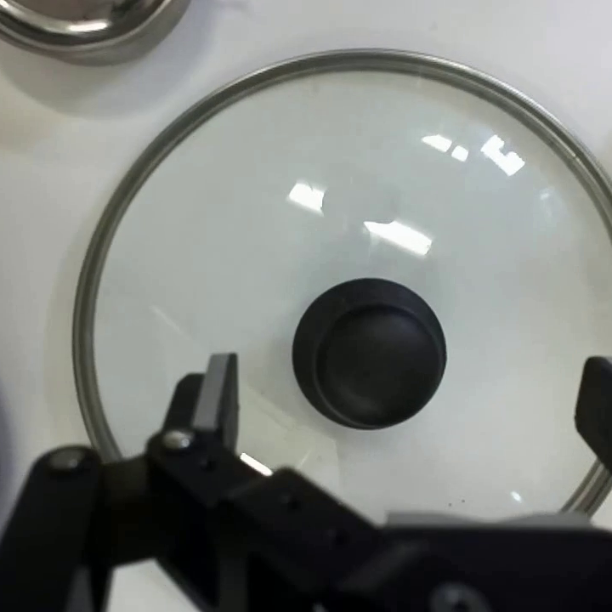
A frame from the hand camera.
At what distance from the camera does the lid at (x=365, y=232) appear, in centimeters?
28.1 cm

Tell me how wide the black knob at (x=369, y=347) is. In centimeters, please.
6.0 cm

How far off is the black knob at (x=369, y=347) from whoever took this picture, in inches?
9.4 in

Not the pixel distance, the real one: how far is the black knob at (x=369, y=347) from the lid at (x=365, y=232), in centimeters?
6.5 cm

